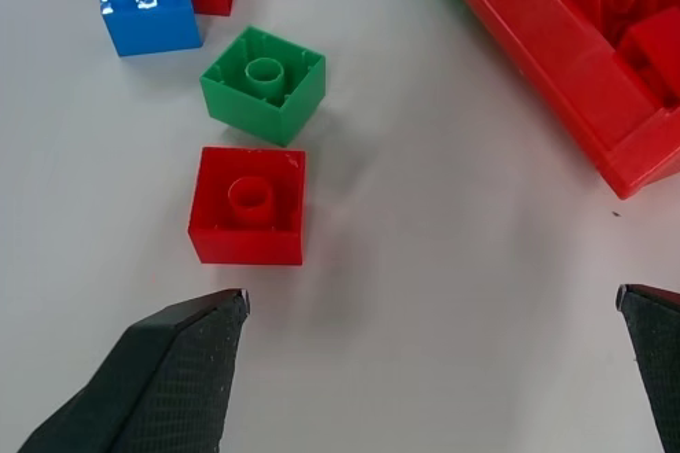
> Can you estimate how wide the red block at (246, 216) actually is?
Approx. 3.2 cm
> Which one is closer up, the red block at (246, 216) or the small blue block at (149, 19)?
The red block
